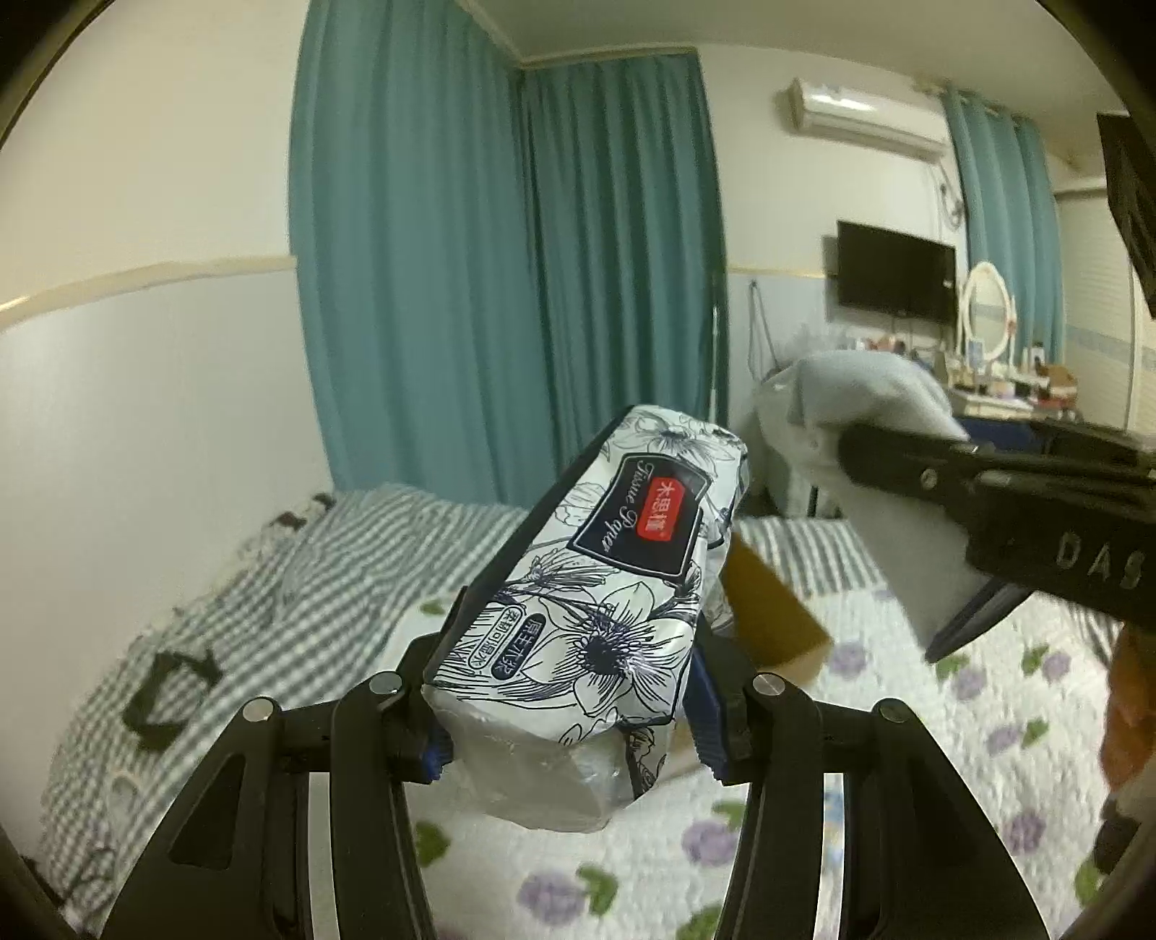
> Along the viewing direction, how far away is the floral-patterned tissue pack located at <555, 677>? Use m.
0.072 metres
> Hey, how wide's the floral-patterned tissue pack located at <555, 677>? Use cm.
4.4 centimetres
